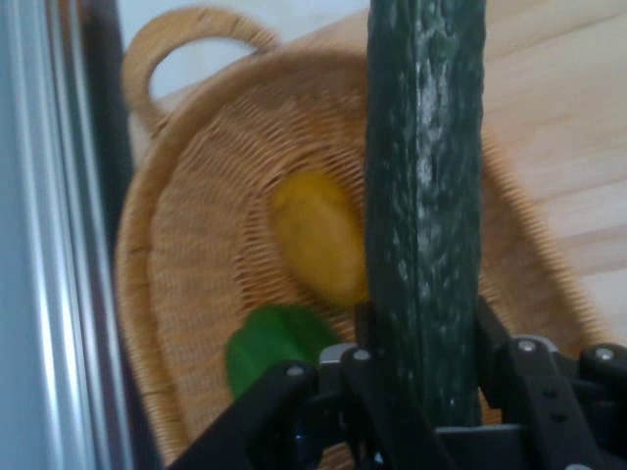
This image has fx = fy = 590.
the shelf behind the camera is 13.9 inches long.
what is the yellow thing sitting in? a woven basket
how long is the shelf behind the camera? 13.9 inches
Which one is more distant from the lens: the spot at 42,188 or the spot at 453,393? spot at 42,188
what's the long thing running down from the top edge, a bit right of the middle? it's a dark green cucumber.
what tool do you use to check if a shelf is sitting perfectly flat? a spirit level
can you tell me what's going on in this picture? a black gripper is holding a cucumber over a wicker basket with a yellow item and a green pepper in it, on a light wooden surface.
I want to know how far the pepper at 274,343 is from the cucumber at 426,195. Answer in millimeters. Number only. 214
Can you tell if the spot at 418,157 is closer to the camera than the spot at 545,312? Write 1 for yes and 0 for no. 1
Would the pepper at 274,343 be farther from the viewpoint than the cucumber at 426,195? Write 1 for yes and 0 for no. 1
